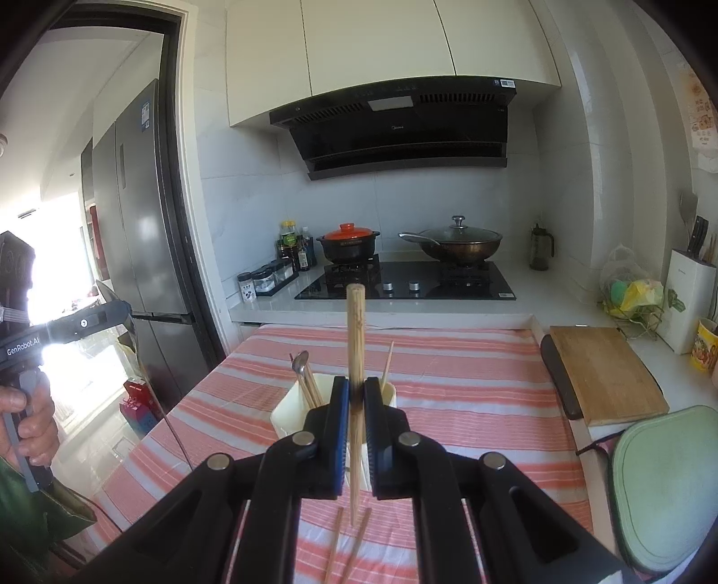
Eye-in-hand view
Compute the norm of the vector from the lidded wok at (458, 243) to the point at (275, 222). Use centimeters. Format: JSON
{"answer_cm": 86.7}

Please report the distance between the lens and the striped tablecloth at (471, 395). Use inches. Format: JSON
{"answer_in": 19.6}

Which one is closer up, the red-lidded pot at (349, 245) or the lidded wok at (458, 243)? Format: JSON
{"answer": "lidded wok"}

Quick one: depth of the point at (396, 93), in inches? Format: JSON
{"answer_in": 27.0}

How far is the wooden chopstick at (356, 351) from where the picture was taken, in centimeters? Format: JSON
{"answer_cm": 13.5}

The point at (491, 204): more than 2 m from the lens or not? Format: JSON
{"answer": false}

